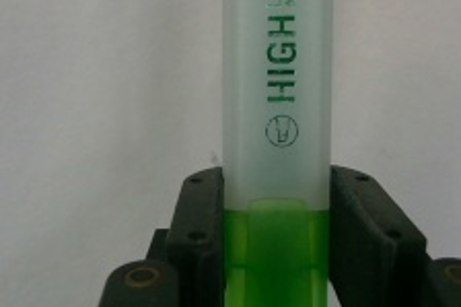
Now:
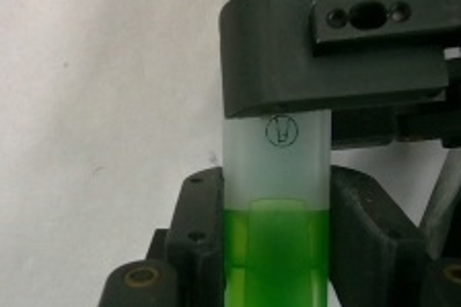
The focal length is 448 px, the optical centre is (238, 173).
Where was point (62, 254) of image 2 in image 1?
hidden
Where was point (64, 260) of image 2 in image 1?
hidden
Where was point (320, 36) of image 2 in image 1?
moved
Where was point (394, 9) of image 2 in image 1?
moved
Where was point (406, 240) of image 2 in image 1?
on the gripper
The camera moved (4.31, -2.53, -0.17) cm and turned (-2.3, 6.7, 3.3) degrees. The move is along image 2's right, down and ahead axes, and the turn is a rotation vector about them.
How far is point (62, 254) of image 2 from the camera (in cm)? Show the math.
In image 1: hidden, so can't triangulate
Depth ≈ 15.0 cm
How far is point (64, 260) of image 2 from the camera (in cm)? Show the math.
In image 1: hidden, so can't triangulate
Depth ≈ 15.0 cm
